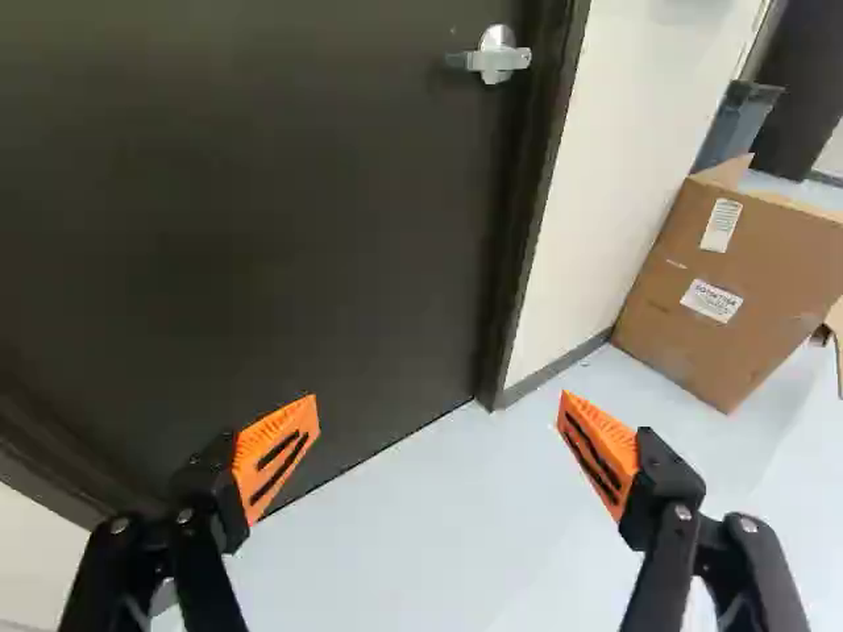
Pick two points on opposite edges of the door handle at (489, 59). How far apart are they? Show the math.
Physical span: about 7.1 cm
Endpoints: (479, 43), (503, 81)
Span in the image = sqrt((503 - 479)^2 + (81 - 43)^2) = 45 px
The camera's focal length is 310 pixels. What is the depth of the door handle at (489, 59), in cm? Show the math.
Distance from the camera = focal length * physical span / span in the image = 310 * 7.1 / 45 = 48.9 cm
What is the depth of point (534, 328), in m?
0.996
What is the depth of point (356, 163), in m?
0.507
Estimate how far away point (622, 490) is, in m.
0.120
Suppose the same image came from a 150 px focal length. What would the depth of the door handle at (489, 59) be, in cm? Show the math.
Distance from the camera = focal length * physical span / span in the image = 150 * 7.1 / 45 = 23.7 cm
